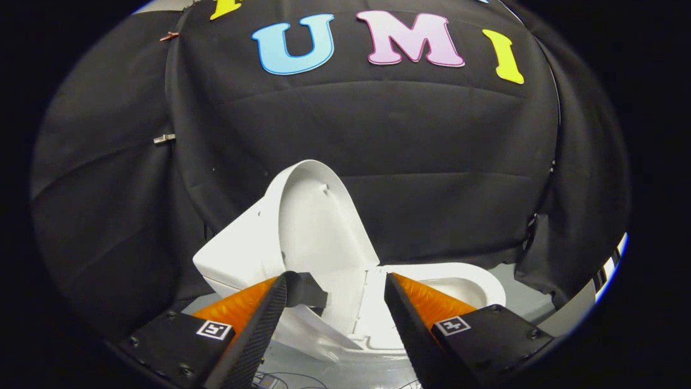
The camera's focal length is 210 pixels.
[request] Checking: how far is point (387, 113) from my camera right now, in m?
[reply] 0.654
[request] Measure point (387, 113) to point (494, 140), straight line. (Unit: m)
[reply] 0.457
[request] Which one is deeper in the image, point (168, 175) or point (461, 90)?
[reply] point (168, 175)
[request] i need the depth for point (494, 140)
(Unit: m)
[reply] 0.644
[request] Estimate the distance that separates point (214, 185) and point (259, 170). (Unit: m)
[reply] 0.276
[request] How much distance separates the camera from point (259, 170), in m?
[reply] 0.787
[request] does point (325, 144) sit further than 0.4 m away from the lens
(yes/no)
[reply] Yes
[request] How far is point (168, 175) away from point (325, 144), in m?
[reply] 0.757
